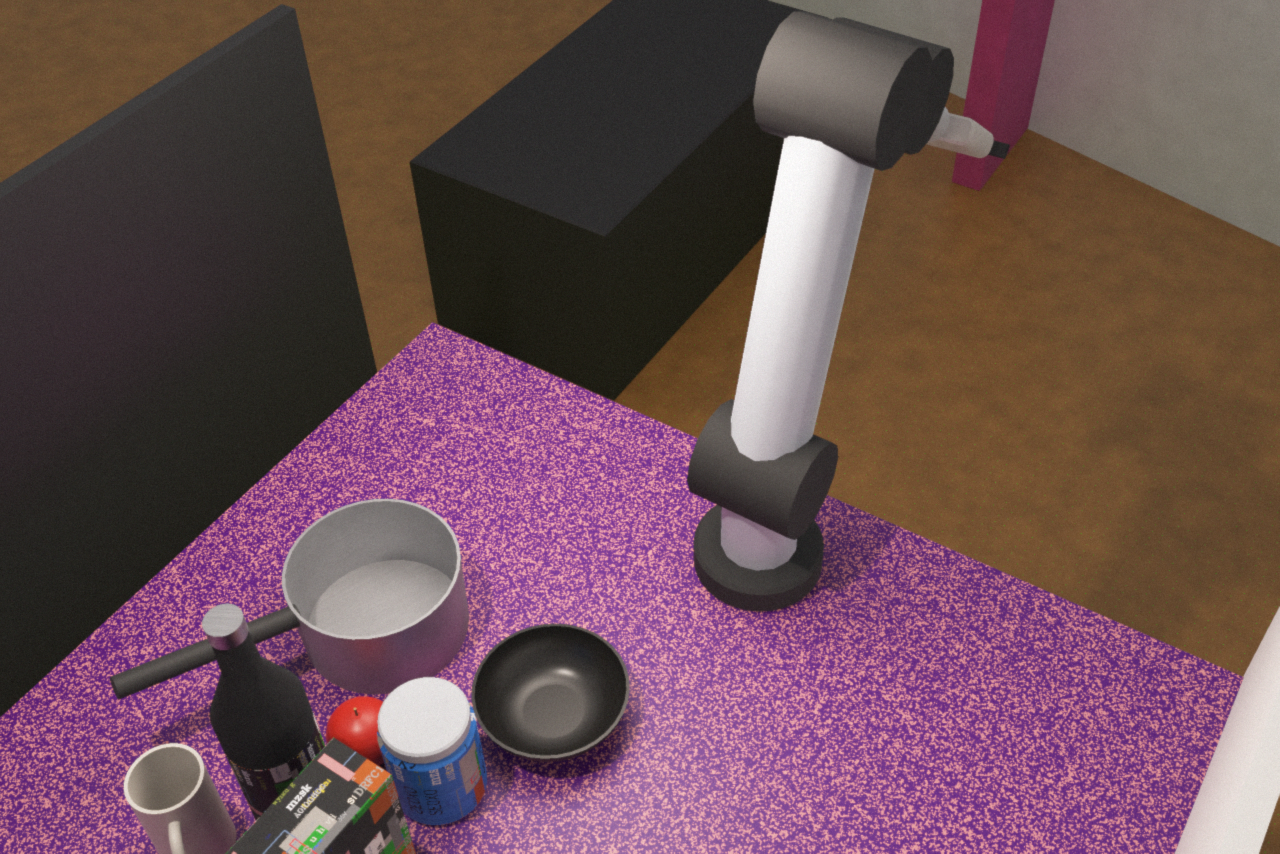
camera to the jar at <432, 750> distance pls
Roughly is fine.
4 feet

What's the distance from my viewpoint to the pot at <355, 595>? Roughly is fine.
5 feet

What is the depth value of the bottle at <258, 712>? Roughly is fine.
3 feet

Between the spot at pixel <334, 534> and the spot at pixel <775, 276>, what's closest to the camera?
the spot at pixel <775, 276>

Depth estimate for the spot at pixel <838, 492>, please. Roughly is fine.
8 feet

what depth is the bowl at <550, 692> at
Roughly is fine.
4 feet

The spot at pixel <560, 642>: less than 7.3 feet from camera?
yes

